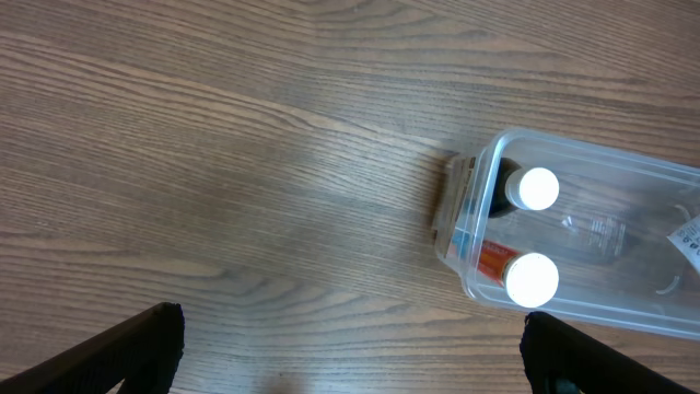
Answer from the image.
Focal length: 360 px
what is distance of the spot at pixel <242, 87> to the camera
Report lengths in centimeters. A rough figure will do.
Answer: 32 cm.
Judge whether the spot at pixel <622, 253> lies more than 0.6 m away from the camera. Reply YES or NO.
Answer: NO.
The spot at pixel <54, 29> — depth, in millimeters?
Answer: 299 mm.
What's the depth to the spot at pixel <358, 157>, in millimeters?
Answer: 339 mm.
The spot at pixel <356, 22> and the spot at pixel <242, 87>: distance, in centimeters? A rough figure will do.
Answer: 12 cm.
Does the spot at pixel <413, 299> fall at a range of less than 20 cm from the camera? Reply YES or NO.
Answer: NO.
